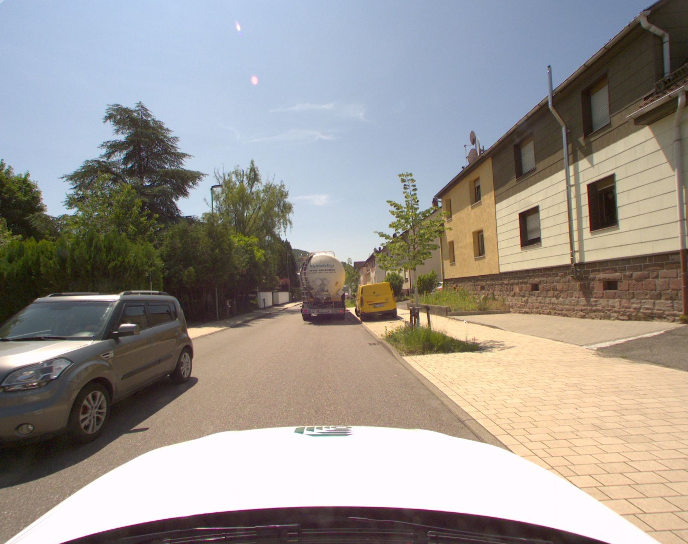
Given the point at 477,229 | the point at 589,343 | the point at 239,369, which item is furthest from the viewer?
the point at 477,229

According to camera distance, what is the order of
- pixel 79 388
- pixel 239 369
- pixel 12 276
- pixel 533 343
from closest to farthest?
pixel 79 388 → pixel 239 369 → pixel 533 343 → pixel 12 276

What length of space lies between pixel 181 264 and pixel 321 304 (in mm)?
8171

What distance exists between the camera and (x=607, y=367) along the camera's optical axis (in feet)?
20.2

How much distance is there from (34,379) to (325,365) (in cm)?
501

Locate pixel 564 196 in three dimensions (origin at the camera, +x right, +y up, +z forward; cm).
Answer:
(732, 245, 1259)

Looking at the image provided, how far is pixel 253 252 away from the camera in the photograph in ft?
86.6

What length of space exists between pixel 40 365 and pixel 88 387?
507mm

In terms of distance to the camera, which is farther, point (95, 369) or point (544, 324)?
point (544, 324)

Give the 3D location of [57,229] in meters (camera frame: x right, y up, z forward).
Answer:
(-20.81, 3.01, 24.23)

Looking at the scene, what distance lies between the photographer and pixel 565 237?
496 inches

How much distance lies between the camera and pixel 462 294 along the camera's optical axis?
19456 mm

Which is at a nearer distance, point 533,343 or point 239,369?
point 239,369

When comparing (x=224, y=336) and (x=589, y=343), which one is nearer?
(x=589, y=343)

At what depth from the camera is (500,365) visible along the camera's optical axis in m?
6.71

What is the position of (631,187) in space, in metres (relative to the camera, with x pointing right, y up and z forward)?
(7.46, 2.16, 9.99)

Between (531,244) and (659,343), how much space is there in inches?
328

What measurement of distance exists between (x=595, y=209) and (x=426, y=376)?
882cm

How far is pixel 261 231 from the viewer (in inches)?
1381

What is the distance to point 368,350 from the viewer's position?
942cm

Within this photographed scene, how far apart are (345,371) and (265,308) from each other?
30358 millimetres

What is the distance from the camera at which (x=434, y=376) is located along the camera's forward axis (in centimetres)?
625

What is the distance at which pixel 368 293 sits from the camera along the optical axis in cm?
1866
